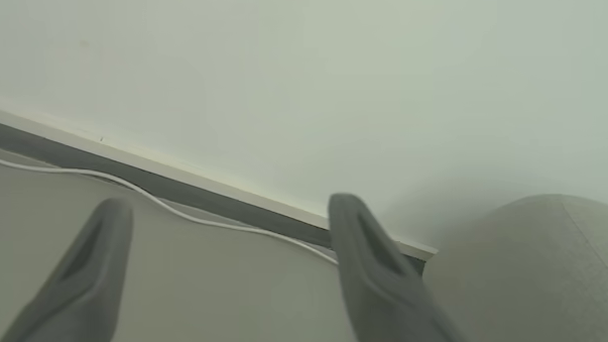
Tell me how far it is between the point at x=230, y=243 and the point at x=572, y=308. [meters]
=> 0.463 m
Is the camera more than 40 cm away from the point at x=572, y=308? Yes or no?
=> yes
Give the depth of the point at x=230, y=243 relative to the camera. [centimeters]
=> 78.7 cm
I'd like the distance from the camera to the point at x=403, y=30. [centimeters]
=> 64.5 cm
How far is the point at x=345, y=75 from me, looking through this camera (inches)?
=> 26.7 in
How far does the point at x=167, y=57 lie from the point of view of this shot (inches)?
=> 24.9 in
